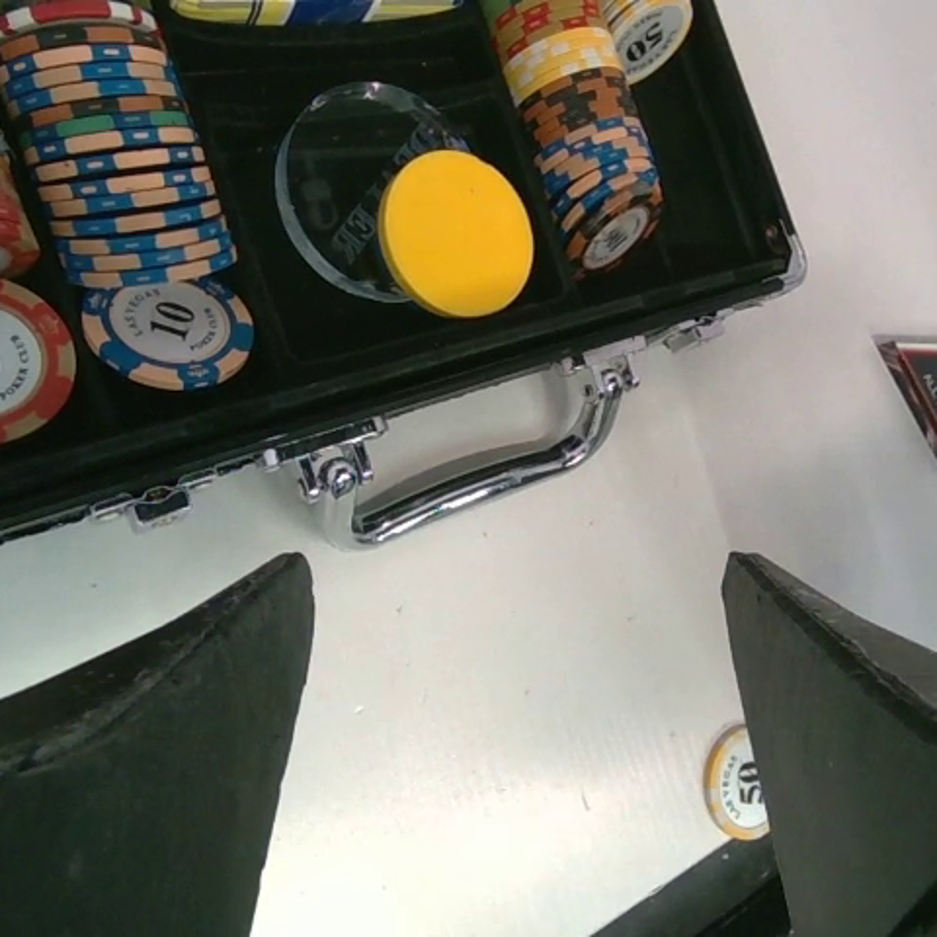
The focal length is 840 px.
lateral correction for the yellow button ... left
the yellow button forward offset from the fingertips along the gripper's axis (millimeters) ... 129
